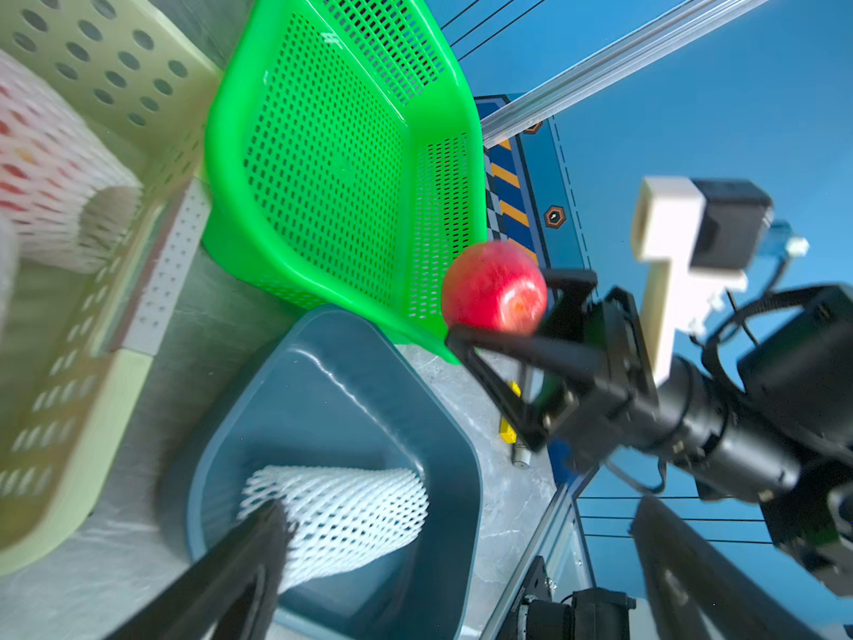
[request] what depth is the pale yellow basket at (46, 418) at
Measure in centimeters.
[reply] roughly 13.3 cm
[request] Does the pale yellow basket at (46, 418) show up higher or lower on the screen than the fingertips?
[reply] higher
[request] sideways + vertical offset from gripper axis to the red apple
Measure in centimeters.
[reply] right 1.7 cm, then up 1.5 cm
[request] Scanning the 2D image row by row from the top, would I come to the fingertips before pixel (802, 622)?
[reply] yes
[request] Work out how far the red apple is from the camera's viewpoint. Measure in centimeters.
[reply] roughly 19.2 cm
